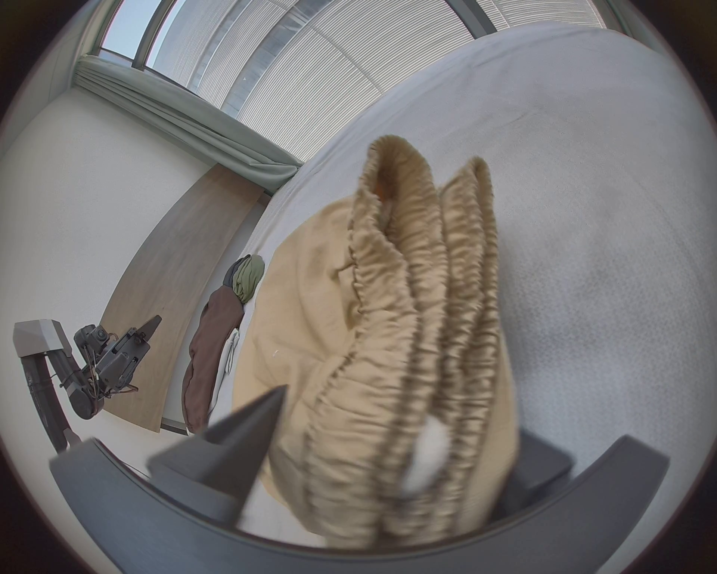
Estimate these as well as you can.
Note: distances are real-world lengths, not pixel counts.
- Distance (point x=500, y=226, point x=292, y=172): 126.3 cm
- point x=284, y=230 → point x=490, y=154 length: 41.2 cm
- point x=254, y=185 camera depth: 115.1 cm
